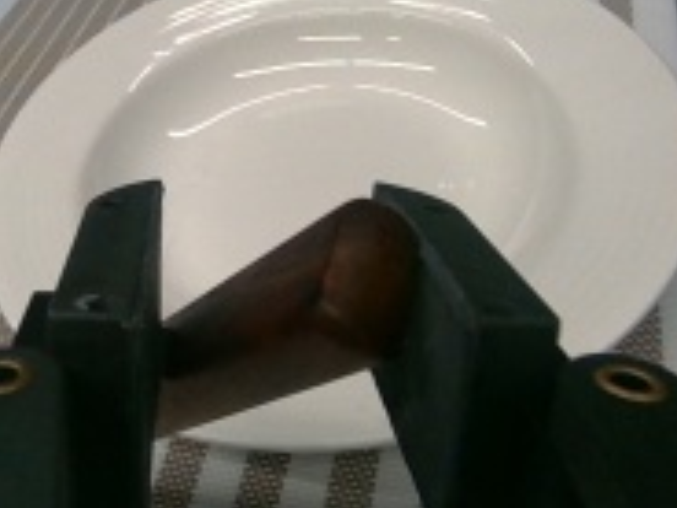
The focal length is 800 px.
Q1. Work out which of the spot at x=377, y=498 and the spot at x=494, y=237 is closer to the camera.
A1. The spot at x=377, y=498

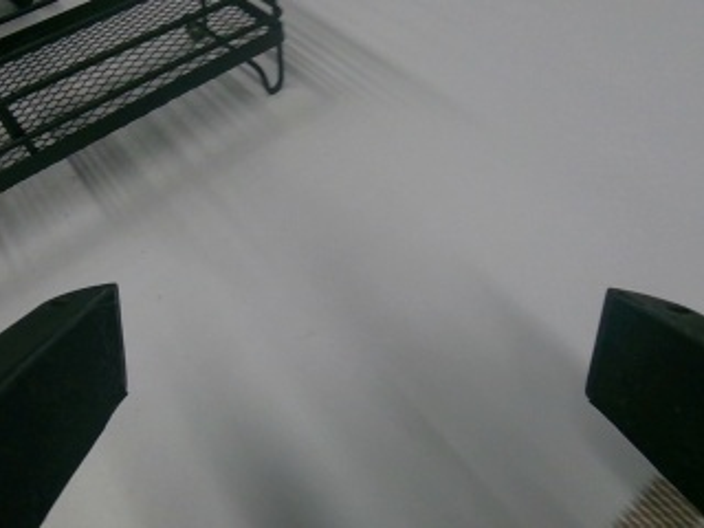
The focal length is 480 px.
Q2. Work out which of the spot at x=337, y=295 and the spot at x=694, y=27 is closer to the camera.
A2. The spot at x=337, y=295

